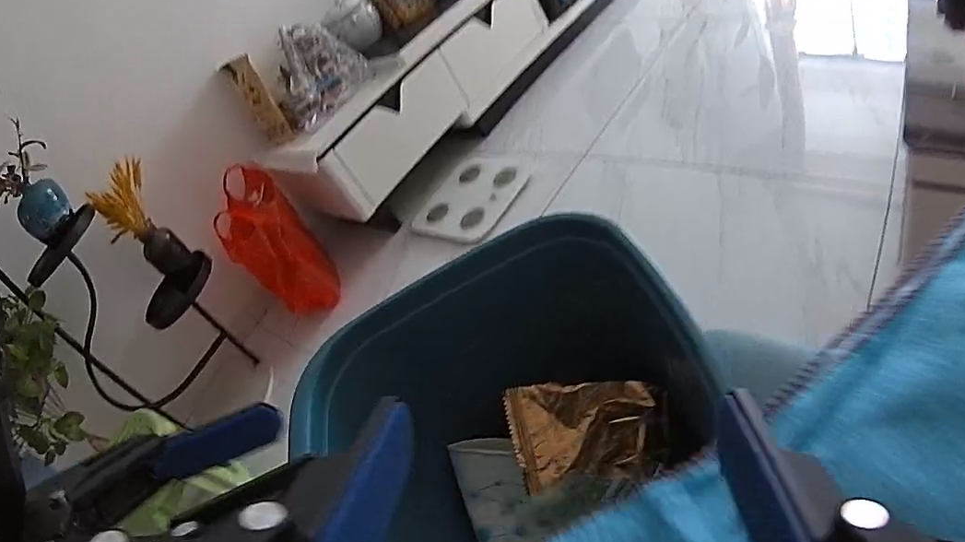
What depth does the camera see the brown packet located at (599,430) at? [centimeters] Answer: About 28.0 centimeters
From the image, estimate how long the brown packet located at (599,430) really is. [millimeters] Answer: About 78 millimeters
